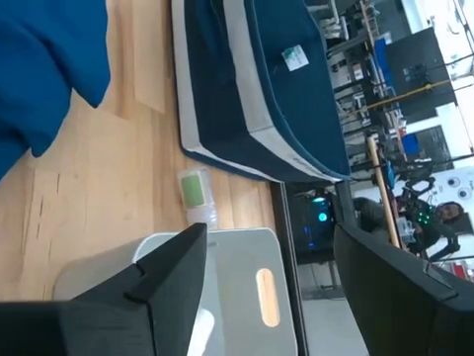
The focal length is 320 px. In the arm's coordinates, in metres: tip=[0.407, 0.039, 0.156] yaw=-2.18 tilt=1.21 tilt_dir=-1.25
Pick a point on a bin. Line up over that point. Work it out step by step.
Bin: pixel (259, 89)
Where the gripper would land: (9, 282)
Gap right in the image ≈ 0.093 m
Gap up in the image ≈ 0.170 m
Image right, in the arm's axes = (cos(yaw), sin(yaw)) = (cos(-2.18), sin(-2.18)) = (-0.572, -0.820)
Image up, in the arm's axes = (-sin(yaw), cos(yaw)) = (0.820, -0.572)
Move = gap right * image right + gap up * image up = 0.093 * (-0.572, -0.820) + 0.170 * (0.820, -0.572) = (0.086, -0.173) m
New position = tip + move = (0.407, 0.039) + (0.086, -0.173) = (0.493, -0.134) m
Length of the move = sqrt(0.086^2 + (-0.173)^2) = 0.193 m
Lined up before the move (within 0.02 m)? 0.193 >= 0.02, so no
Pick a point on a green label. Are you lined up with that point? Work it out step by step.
Green label: pixel (196, 193)
Where the gripper would land: (9, 282)
Gap right in the image ≈ 0.129 m
Gap up in the image ≈ 0.106 m
Image right, in the arm's axes = (cos(yaw), sin(yaw)) = (cos(-2.18), sin(-2.18)) = (-0.572, -0.820)
Image up, in the arm's axes = (-sin(yaw), cos(yaw)) = (0.820, -0.572)
Move = gap right * image right + gap up * image up = 0.129 * (-0.572, -0.820) + 0.106 * (0.820, -0.572) = (0.013, -0.166) m
New position = tip + move = (0.407, 0.039) + (0.013, -0.166) = (0.420, -0.127) m
Length of the move = sqrt(0.013^2 + (-0.166)^2) = 0.167 m
Lined up (within 0.02 m)? 0.167 >= 0.02, so no
